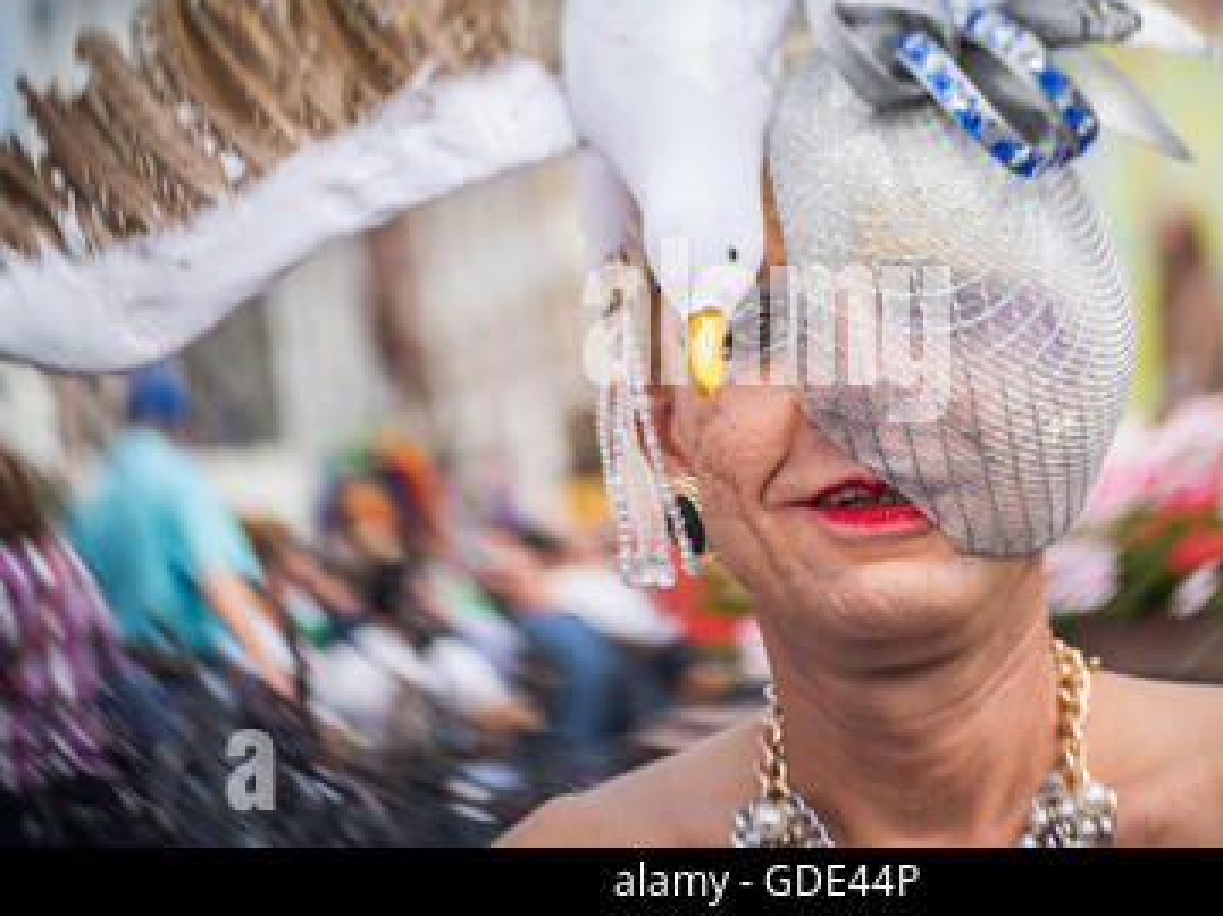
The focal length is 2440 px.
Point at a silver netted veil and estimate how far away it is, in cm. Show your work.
Location: (965, 314)
Edge pixels: (815, 56), (1064, 529)
Size in the image = √((1064 - 815)² + (529 - 56)²) = 535 px
True size ≈ 18.6 cm
Depth = focal length · true size / size in the image = 2440 · 18.6 / 535 = 84.8 cm
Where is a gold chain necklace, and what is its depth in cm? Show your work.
Location: (1047, 808)
Edge pixels: (737, 812), (1105, 784)
Size in the image = √((1105 - 737)² + (812 - 784)²) = 369 px
True size ≈ 13.8 cm
Depth = focal length · true size / size in the image = 2440 · 13.8 / 369 = 91.3 cm
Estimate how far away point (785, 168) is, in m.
0.855
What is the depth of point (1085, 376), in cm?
85.3
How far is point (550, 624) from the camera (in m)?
1.135
